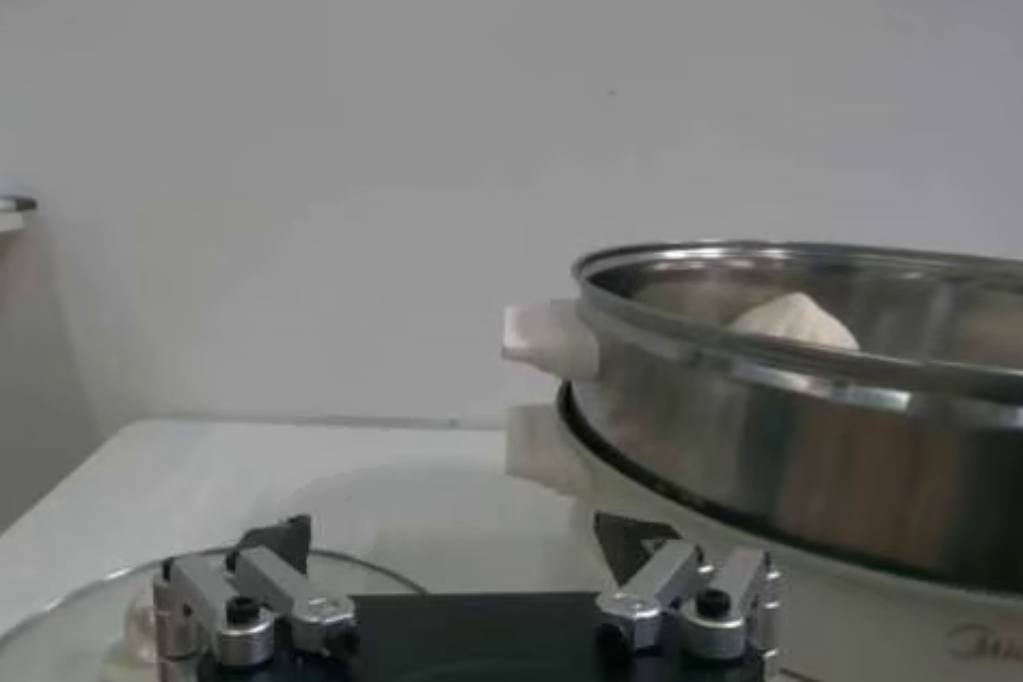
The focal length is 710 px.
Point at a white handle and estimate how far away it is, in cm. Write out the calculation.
Pixel: (549, 337)
Edges: (503, 339), (596, 339)
Size in the image = 596 - 503 = 93 px
True size ≈ 4.3 cm
Depth = focal length * true size / size in the image = 710 * 4.3 / 93 = 32.8 cm
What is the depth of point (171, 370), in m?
0.727
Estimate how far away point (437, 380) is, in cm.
71.9
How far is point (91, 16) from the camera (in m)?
0.631
